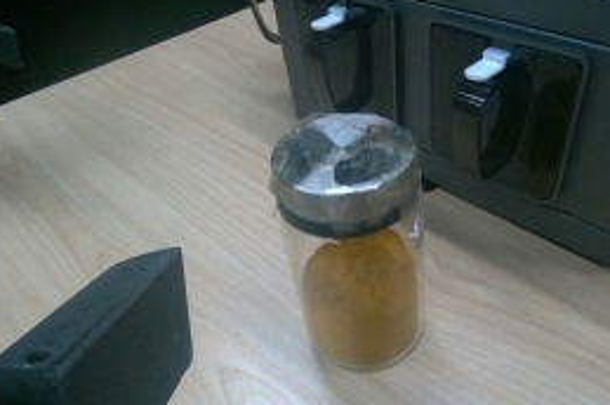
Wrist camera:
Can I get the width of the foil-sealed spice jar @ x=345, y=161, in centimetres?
Around 5.5 cm, I'd say.
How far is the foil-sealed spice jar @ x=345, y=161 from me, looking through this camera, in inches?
7.5 in.
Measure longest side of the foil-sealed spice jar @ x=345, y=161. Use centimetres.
Approximately 11.7 cm.
